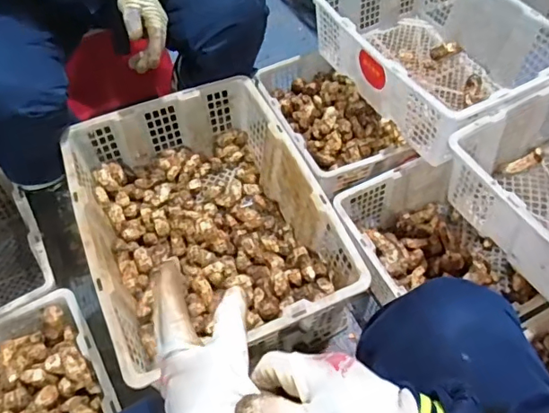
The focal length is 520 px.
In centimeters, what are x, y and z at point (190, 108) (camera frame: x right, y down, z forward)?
(-15.4, -18.1, 94.9)

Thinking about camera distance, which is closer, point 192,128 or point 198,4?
point 198,4

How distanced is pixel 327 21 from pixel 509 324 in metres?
0.803

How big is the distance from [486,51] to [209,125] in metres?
0.664

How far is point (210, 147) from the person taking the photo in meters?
1.028

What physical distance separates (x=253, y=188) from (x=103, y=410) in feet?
1.469

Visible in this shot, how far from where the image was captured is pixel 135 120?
929 millimetres

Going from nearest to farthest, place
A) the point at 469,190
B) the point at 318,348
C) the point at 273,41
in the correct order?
1. the point at 469,190
2. the point at 318,348
3. the point at 273,41

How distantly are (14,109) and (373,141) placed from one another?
2.284 ft

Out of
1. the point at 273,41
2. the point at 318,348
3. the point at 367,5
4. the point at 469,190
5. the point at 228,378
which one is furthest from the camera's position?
the point at 273,41

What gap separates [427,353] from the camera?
51.3 centimetres

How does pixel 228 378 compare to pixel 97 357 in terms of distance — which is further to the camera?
pixel 97 357

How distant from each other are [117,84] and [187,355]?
1042 millimetres

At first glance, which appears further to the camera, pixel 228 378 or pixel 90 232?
pixel 90 232

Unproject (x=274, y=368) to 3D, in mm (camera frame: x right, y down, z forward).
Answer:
(0, 120, 388)

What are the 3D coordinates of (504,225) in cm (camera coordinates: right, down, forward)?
(38.6, 3.2, 87.4)

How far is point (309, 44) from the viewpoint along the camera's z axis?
5.012 ft

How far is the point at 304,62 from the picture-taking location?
1306 mm

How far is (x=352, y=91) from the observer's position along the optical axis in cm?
115.7

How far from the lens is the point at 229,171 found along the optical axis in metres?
1.020

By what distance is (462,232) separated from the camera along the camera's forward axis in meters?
1.128

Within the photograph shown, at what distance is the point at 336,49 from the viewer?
1.167m

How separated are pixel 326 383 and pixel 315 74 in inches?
40.01
